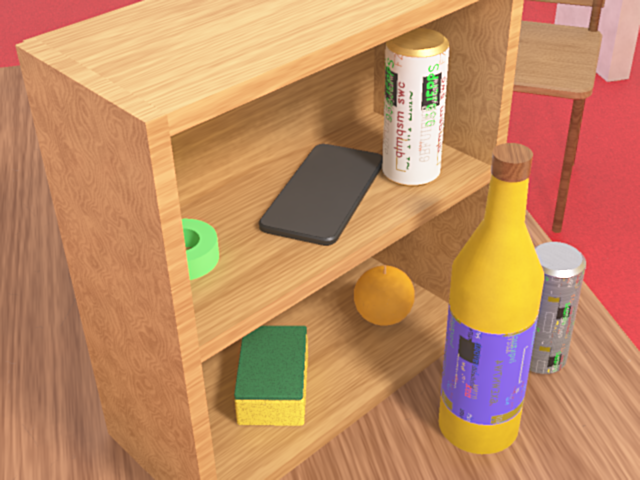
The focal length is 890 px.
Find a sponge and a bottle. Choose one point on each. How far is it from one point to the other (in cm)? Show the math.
Sponge: pixel (272, 376), depth ≈ 83.3 cm
Bottle: pixel (492, 315), depth ≈ 72.5 cm
Gap across the image ≈ 19.6 cm
Depth gap = 83.3 - 72.5 = 10.8 cm
Straight-line distance = sqrt(gap across the image^2 + depth gap^2) = sqrt(19.6^2 + 10.8^2) = 22.4 cm
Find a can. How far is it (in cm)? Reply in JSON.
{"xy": [556, 305], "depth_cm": 84.6}
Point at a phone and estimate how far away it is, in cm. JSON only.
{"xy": [322, 195], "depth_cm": 78.9}
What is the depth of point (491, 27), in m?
0.768
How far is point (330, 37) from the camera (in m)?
0.618
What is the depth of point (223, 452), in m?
0.813
